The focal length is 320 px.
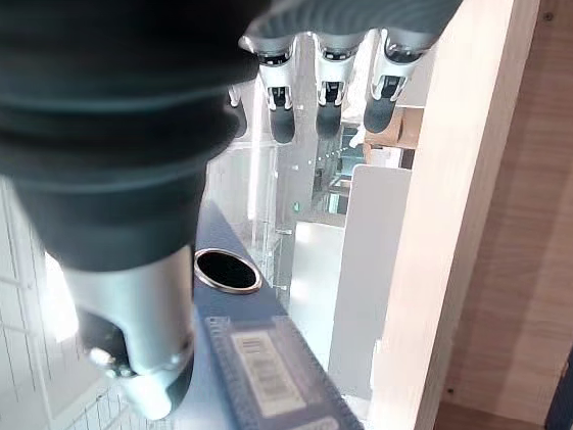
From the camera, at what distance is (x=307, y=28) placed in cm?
7.9

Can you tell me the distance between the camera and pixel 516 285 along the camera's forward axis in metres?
0.43

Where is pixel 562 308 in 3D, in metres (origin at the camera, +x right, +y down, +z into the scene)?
(0.344, 0.118, 0.429)

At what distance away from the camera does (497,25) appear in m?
0.13

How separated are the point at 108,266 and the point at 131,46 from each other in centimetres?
4.0

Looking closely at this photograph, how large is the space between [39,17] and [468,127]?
0.514 feet

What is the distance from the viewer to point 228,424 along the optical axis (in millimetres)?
91

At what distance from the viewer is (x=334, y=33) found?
81mm

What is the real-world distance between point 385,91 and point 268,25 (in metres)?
0.09

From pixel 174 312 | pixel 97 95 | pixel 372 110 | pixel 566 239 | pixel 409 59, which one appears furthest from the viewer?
pixel 566 239

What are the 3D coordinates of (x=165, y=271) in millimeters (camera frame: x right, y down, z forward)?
(-26, 12, 67)

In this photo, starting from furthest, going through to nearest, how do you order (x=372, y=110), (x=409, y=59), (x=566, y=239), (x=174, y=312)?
1. (x=566, y=239)
2. (x=372, y=110)
3. (x=409, y=59)
4. (x=174, y=312)

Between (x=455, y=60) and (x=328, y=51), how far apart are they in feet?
0.22

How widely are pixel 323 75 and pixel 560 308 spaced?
463mm

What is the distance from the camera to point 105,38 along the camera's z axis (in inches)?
1.64

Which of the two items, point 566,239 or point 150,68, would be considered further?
point 566,239

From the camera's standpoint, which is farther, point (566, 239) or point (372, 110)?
point (566, 239)

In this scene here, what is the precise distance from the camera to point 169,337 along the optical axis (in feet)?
0.24

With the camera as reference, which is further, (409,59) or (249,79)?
(409,59)

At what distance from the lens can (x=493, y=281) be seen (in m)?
0.43

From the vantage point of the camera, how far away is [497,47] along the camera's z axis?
13.3 centimetres

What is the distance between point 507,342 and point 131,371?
510mm

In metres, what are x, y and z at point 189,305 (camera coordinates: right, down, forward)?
(-0.024, 0.023, 0.078)
